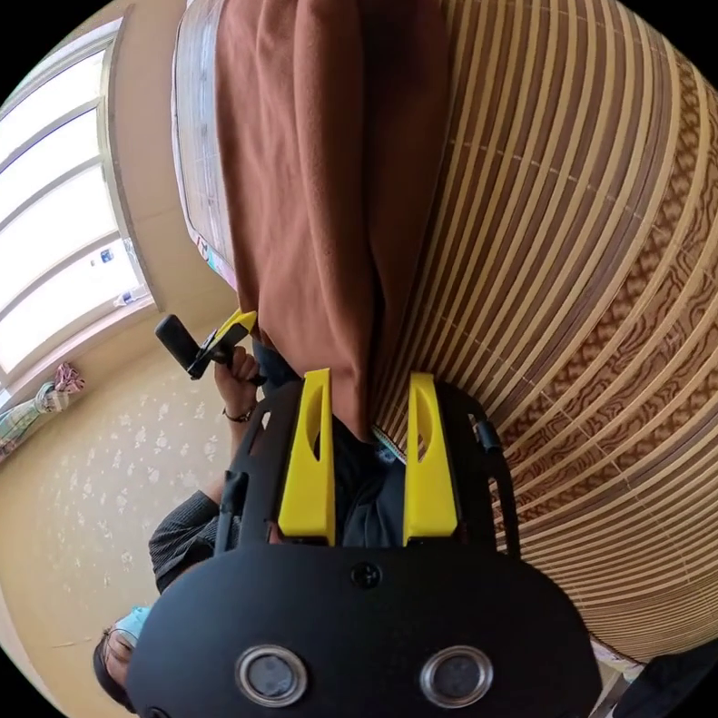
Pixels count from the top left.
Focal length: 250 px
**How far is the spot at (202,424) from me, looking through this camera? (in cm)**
~110 centimeters

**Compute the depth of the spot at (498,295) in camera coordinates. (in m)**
~0.10 meters

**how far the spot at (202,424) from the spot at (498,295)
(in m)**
~1.36 meters

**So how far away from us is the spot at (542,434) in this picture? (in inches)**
~4 inches

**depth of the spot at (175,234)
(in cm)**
~114 centimeters

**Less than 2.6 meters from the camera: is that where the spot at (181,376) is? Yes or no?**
yes

